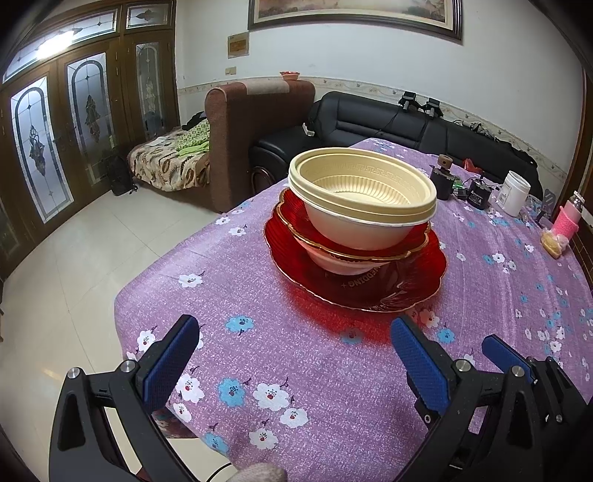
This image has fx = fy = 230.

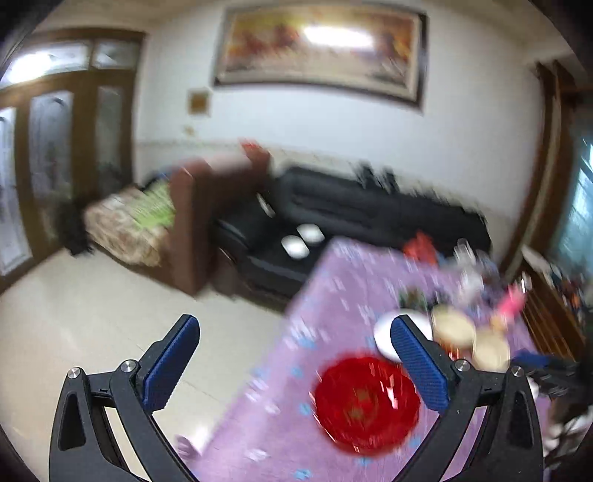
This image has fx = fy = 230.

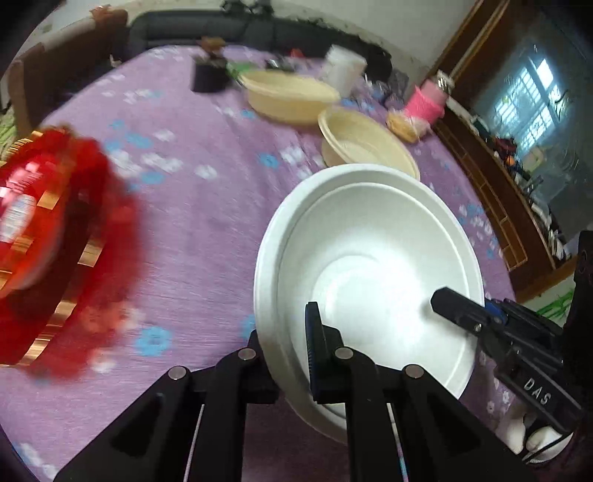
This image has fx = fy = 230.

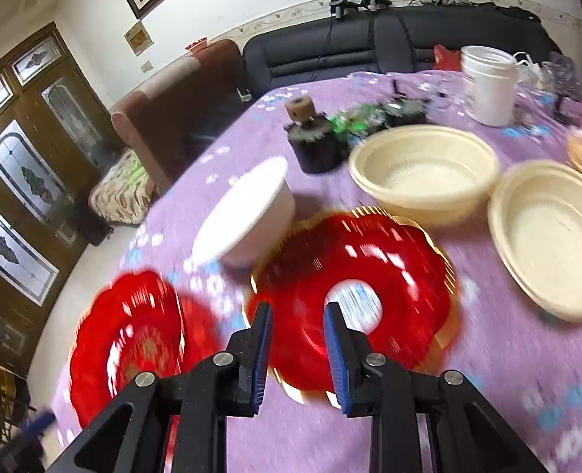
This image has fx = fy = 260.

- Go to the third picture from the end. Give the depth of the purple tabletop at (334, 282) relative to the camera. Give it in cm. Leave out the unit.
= 64.2
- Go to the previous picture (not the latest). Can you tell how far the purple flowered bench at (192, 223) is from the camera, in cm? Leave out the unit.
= 16.9
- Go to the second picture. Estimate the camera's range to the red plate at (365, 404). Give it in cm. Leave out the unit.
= 32.6
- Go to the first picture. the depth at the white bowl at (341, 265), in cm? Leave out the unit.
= 20.0
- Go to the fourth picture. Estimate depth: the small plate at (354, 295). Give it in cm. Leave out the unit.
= 20.7
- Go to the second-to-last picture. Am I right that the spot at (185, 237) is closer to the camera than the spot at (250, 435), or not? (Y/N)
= N
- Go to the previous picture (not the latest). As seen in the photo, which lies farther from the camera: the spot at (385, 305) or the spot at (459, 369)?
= spot at (385, 305)
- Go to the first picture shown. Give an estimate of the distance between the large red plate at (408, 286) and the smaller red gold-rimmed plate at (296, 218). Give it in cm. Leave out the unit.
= 13.4
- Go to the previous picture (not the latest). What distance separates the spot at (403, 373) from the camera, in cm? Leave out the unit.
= 6.6
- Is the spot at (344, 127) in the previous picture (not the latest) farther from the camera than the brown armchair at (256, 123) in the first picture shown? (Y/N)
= N
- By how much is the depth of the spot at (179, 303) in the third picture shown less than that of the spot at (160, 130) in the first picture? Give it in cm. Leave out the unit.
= 225.5
